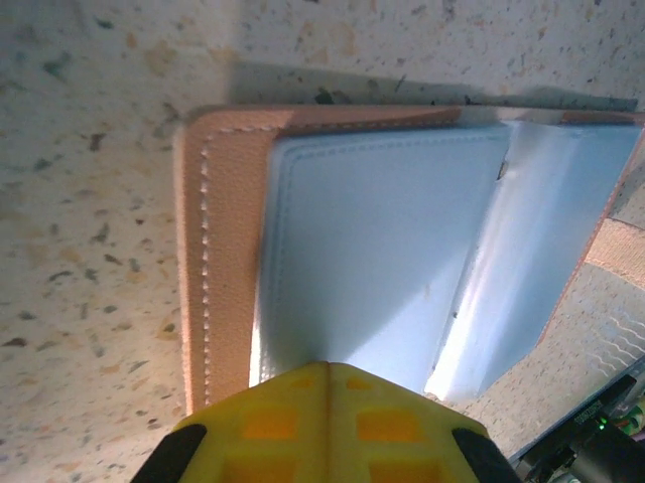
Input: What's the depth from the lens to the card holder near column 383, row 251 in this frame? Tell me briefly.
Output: It's 8.5 centimeters away.
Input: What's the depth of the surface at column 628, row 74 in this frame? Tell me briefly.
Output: It's 12.2 centimeters away.
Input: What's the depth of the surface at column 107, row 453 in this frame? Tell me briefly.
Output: It's 8.0 centimeters away.
